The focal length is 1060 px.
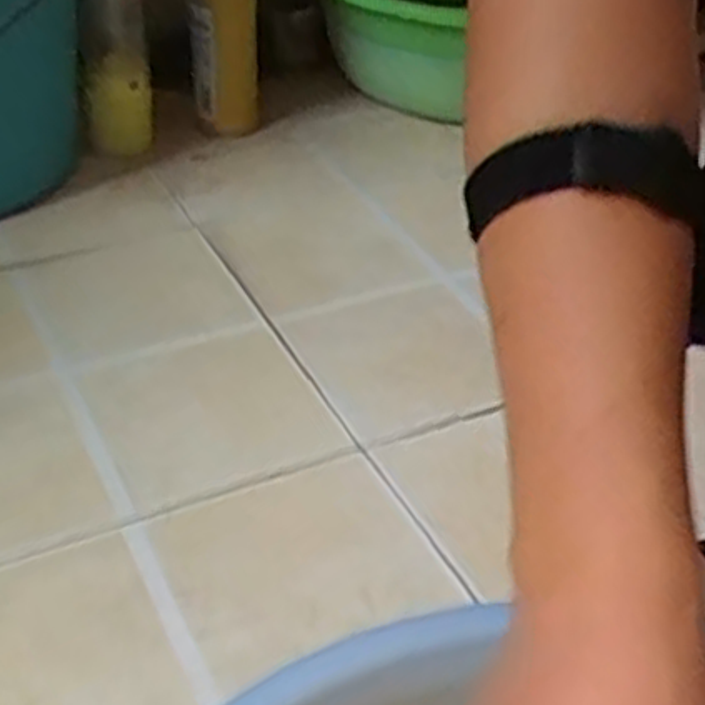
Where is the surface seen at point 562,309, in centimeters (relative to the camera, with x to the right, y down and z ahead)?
(6.4, -1.3, 32.0)

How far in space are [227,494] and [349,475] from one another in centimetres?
7.3

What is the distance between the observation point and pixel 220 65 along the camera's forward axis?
3.152 feet

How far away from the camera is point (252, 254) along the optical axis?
0.851 metres

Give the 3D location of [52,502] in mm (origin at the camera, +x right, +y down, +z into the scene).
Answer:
(-172, 86, 615)

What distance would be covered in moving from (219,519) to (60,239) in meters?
0.319

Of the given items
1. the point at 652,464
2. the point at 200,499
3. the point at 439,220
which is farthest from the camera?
the point at 439,220

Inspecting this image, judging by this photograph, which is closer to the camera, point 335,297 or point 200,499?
point 200,499

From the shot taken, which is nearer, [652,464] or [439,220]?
[652,464]

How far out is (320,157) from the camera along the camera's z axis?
3.165 ft

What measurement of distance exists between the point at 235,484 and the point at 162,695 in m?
0.145

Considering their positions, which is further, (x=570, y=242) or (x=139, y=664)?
(x=139, y=664)

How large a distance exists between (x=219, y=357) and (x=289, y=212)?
21.0 cm

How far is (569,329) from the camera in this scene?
0.318 m

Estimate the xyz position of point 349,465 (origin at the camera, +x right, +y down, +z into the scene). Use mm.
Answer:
(-2, 68, 644)

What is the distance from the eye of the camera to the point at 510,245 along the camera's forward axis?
1.101 feet

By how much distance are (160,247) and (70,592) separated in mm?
341

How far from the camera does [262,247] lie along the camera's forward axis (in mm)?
856

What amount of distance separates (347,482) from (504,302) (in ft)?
1.024

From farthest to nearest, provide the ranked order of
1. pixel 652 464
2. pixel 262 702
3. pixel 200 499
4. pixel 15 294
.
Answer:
pixel 15 294 → pixel 200 499 → pixel 262 702 → pixel 652 464

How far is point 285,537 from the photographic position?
1.965ft

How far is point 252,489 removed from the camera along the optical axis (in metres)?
0.629

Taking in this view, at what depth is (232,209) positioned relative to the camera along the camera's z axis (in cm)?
88.8
